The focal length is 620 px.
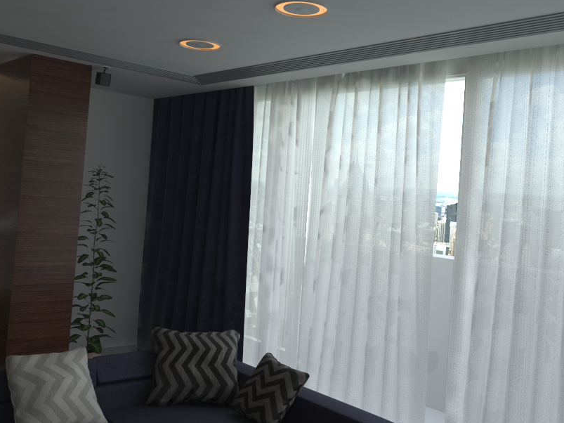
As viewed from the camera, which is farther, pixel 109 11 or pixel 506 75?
pixel 506 75

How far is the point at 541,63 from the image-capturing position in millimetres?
3277

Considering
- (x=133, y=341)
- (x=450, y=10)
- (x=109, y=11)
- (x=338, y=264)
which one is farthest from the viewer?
(x=133, y=341)

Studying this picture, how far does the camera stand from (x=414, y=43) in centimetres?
334

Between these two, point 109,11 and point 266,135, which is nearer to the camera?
point 109,11

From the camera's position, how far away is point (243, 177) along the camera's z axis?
5150 mm

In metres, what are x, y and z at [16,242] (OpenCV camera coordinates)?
(-1.86, 0.22, 4.35)

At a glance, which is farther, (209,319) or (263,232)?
(209,319)

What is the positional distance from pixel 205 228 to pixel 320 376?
5.65 ft

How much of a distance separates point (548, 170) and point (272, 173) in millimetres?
2222

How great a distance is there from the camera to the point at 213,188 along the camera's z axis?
210 inches

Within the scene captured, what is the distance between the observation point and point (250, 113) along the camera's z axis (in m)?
5.08

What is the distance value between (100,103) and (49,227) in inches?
67.8

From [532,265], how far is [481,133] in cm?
79

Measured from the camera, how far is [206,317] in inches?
213

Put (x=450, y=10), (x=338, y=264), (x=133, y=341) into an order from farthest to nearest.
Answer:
(x=133, y=341) → (x=338, y=264) → (x=450, y=10)

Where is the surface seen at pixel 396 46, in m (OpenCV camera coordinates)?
(0.64, -0.92, 3.43)

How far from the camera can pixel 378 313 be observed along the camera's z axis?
4137 millimetres

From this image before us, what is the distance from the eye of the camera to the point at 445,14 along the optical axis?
281cm

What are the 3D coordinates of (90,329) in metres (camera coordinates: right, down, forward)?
(-1.80, 1.11, 5.91)

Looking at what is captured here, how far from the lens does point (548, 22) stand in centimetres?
280

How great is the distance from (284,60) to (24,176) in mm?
2009

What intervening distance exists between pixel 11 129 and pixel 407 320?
10.3 feet
